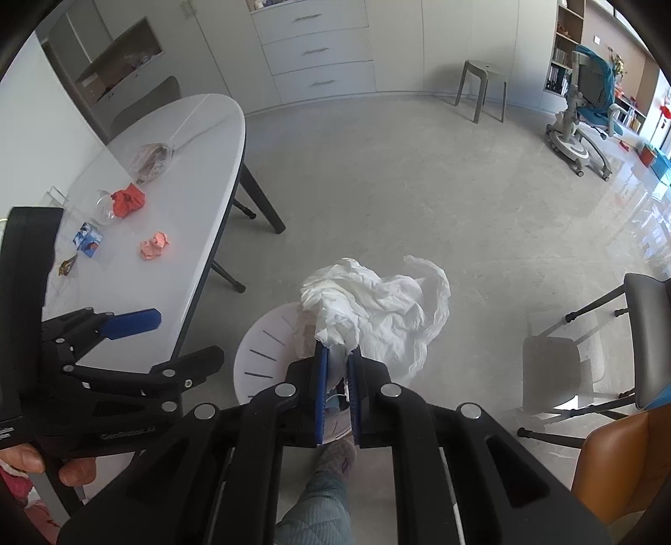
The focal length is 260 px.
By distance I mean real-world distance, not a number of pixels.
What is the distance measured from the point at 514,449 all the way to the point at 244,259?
4.022 ft

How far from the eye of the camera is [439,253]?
1.026 metres

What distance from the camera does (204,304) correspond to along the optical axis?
3.586ft

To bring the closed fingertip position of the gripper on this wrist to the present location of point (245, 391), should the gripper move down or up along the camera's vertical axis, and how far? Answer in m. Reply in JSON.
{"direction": "down", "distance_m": 0.171}

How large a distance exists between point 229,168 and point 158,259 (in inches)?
6.22

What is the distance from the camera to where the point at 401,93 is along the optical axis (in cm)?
166.0

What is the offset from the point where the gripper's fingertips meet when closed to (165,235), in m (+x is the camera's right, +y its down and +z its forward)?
(-0.207, -0.087, 0.137)

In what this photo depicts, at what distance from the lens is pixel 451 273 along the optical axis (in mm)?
979

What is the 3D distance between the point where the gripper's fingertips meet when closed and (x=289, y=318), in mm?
370

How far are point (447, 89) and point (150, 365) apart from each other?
2381 millimetres

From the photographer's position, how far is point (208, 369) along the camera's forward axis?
0.430 feet

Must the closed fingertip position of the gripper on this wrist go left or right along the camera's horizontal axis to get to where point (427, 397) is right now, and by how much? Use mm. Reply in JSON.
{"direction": "right", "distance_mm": 323}

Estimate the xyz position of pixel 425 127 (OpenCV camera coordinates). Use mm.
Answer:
(599, -986, 1430)

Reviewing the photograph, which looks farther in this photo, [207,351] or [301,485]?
[301,485]

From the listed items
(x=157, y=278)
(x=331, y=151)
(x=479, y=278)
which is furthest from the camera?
(x=331, y=151)

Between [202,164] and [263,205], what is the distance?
27.94 inches

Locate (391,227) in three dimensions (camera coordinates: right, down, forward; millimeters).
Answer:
(253, -220, 1120)

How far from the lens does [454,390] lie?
0.785m

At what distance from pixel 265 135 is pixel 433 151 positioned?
1166 millimetres

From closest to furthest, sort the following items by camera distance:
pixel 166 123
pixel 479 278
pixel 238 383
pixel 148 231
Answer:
pixel 148 231, pixel 238 383, pixel 166 123, pixel 479 278

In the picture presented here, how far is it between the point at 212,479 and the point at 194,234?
28.3 cm

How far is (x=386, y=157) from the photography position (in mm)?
1332

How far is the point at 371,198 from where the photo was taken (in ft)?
3.964

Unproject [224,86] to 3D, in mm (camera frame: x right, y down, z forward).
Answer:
(-905, -1573, 1572)

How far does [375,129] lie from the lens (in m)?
1.475

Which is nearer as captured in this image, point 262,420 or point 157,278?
point 262,420
